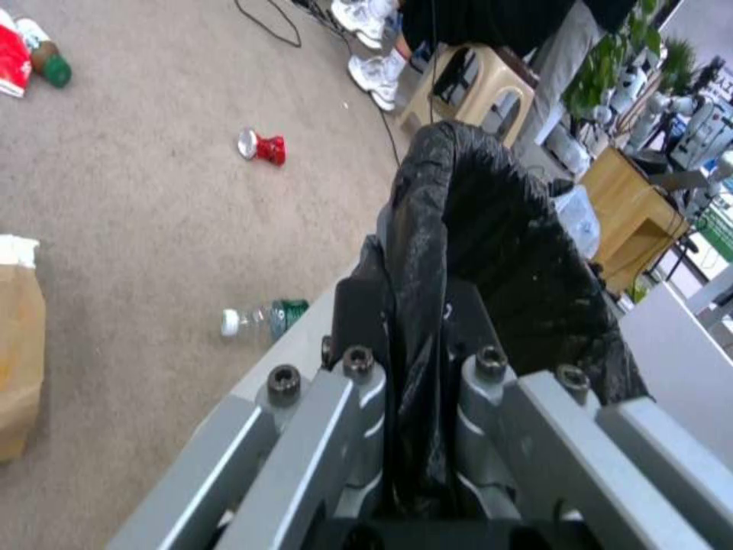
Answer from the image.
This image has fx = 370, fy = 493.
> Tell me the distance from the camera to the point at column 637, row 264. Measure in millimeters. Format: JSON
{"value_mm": 2036}
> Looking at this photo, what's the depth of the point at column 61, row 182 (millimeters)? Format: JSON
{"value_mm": 582}
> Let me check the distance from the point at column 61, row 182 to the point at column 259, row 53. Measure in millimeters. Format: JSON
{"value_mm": 819}
